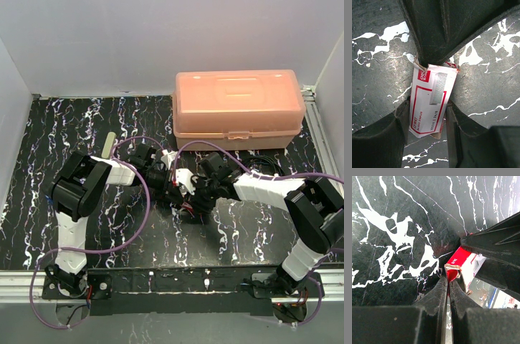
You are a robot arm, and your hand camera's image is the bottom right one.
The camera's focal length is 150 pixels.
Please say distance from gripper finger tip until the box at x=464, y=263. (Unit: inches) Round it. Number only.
1

